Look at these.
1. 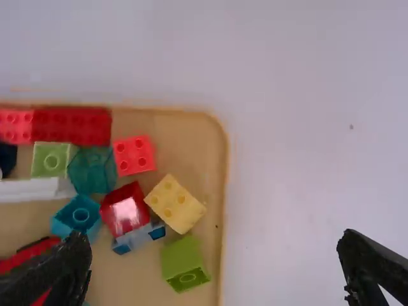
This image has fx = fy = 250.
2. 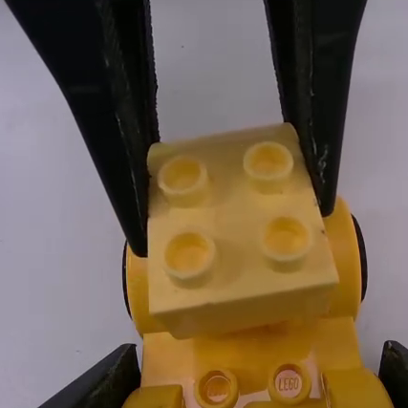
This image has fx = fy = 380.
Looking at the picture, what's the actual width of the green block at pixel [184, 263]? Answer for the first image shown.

roughly 0.035 metres

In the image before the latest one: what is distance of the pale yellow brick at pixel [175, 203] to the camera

roughly 0.215 metres

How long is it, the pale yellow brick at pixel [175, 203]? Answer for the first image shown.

roughly 0.050 metres

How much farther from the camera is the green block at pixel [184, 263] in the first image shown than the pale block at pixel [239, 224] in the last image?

0.129 metres

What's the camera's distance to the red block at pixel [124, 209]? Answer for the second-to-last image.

roughly 0.209 metres

